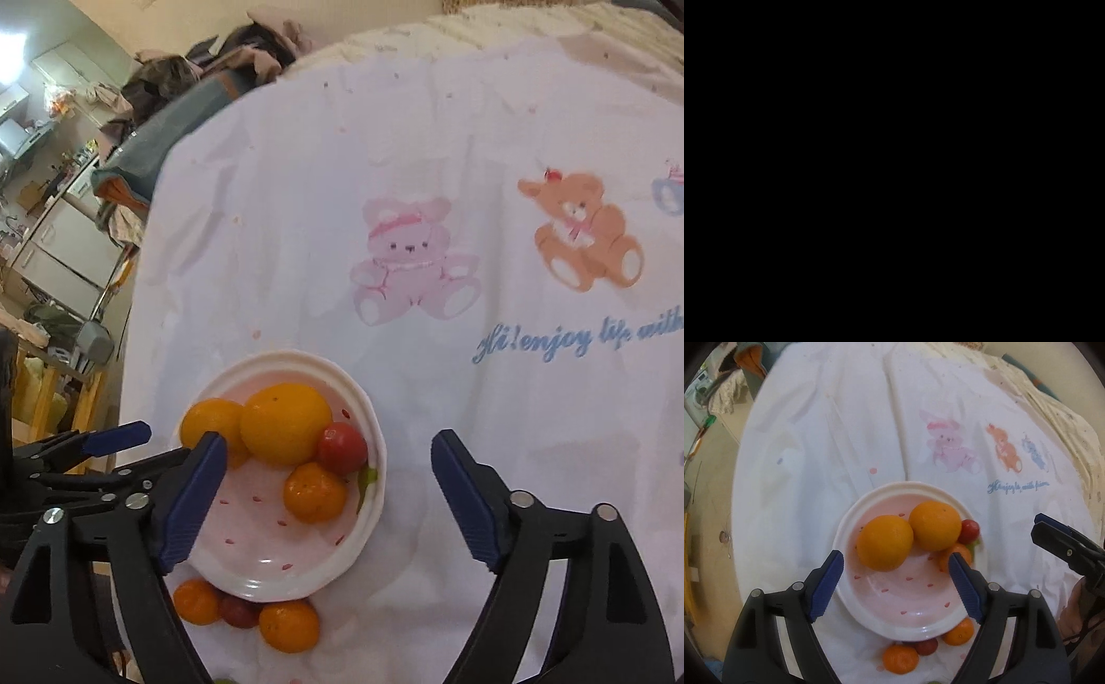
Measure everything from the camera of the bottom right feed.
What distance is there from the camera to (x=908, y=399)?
0.282 m

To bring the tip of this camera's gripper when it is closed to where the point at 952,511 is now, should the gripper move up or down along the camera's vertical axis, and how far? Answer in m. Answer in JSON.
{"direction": "up", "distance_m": 0.034}

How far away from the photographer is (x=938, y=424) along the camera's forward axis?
0.282 m

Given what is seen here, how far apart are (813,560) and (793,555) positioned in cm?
2.3

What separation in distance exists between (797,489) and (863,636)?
18.7 centimetres

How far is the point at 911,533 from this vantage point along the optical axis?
16.5 cm

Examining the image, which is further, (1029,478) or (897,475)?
(1029,478)

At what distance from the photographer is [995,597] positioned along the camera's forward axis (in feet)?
0.202

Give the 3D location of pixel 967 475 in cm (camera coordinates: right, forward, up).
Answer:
(12.3, 25.6, 6.2)

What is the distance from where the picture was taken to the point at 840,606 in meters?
0.146

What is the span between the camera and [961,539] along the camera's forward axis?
0.630 feet

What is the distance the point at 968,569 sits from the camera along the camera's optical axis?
0.292 feet

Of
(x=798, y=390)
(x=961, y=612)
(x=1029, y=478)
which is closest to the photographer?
(x=961, y=612)

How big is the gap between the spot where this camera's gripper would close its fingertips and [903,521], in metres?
0.042

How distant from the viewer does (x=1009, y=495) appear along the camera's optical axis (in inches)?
10.28

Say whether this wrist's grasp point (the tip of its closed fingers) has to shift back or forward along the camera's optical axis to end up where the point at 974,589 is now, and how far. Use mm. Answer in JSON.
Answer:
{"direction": "back", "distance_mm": 60}

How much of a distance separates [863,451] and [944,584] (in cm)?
22.1

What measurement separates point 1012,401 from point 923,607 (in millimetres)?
787

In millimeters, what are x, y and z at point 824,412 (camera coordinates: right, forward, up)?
(-124, 225, 171)

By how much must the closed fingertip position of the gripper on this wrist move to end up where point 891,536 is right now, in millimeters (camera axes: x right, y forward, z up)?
(-4, 19, 11)

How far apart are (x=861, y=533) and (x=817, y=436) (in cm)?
16.8

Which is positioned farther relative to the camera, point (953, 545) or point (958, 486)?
point (958, 486)

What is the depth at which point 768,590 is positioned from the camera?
0.126 metres

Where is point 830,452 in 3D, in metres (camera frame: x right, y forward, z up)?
(-0.094, 0.211, 0.085)

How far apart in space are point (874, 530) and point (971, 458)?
0.772 ft

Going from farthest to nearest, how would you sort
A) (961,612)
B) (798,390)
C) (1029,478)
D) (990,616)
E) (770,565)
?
(1029,478) → (798,390) → (961,612) → (770,565) → (990,616)
